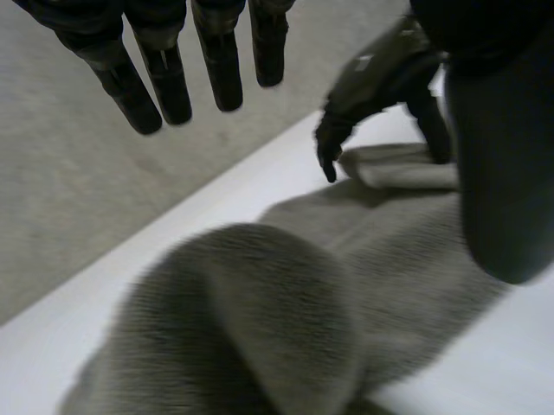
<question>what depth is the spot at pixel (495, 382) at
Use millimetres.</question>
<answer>244</answer>
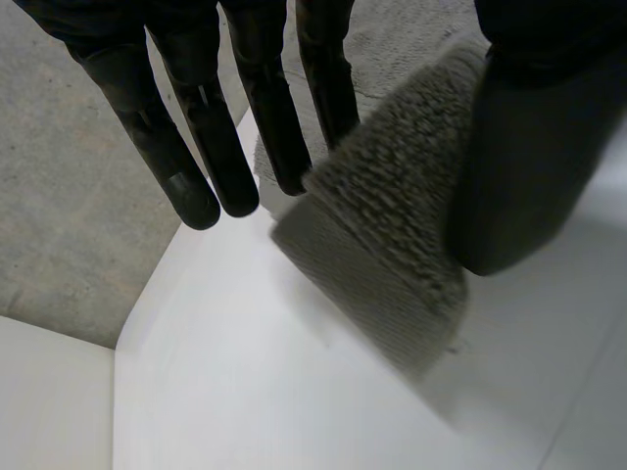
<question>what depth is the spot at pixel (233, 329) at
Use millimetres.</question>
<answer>260</answer>
